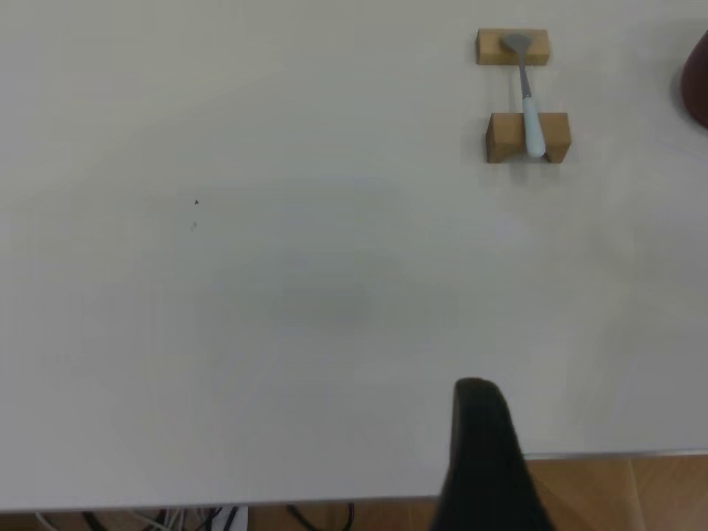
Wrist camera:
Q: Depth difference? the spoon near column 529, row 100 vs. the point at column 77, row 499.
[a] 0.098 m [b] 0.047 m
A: a
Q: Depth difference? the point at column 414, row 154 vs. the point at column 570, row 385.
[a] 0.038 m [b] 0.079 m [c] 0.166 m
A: b
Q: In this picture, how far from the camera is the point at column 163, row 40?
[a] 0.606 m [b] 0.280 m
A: a
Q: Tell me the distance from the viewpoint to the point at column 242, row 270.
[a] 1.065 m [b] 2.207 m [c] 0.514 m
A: c
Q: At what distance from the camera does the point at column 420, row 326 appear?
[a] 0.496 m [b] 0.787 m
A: a
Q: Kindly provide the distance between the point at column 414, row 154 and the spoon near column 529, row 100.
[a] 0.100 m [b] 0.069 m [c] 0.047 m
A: a
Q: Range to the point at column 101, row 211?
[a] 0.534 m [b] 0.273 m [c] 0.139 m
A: a
